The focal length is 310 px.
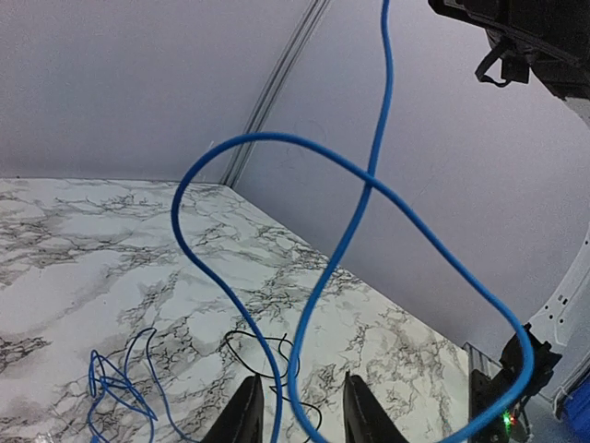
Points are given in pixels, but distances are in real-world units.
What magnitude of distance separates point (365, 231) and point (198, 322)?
46.4 centimetres

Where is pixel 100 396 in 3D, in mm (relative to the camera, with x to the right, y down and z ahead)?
(-151, 127, 178)

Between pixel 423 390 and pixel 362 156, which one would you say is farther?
pixel 362 156

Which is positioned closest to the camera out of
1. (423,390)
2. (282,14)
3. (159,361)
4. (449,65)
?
(159,361)

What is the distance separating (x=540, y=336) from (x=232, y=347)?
408 mm

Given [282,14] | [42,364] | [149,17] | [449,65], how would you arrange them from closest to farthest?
[42,364]
[149,17]
[449,65]
[282,14]

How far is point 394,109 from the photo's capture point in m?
0.64

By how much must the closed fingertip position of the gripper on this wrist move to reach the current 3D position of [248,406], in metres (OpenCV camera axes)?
(-0.015, -0.006, -0.020)

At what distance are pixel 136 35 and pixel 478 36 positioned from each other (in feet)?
2.28

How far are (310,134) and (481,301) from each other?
553 mm

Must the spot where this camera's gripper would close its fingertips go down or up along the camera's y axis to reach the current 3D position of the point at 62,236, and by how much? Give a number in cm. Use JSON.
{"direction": "up", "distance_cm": 4.2}

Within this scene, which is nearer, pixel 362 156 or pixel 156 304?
pixel 156 304

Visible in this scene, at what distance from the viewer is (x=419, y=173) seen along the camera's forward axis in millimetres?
623

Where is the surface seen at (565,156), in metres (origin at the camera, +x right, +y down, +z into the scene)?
(0.548, -0.148, 0.471)

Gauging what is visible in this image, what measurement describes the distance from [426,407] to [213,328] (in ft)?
0.95

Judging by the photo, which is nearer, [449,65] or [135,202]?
[135,202]

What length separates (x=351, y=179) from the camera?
69.3 cm

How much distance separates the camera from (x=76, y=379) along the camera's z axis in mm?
177

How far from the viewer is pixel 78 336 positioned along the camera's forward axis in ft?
0.69

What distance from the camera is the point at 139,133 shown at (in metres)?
0.53

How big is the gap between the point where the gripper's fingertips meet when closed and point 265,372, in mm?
224

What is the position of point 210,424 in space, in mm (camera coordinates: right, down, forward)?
(-72, 157, 209)

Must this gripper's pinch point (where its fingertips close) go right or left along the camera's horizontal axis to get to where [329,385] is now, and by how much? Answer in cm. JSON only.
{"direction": "right", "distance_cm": 3.1}

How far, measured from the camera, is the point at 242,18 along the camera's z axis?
1.830 ft

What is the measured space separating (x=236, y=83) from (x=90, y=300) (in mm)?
577

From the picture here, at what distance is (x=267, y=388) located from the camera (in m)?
0.28

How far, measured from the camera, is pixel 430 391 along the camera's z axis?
14.79 inches
